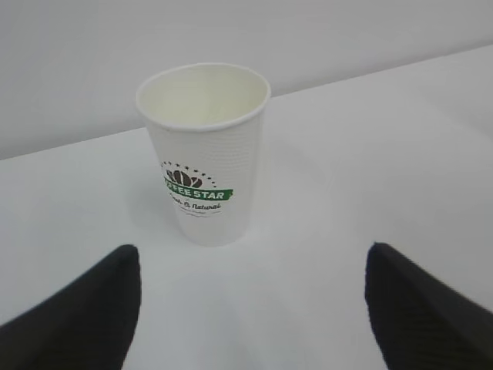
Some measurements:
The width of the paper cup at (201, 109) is 68 mm.
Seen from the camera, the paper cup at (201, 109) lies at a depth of 294 mm.
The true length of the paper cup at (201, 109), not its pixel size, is 125 mm.
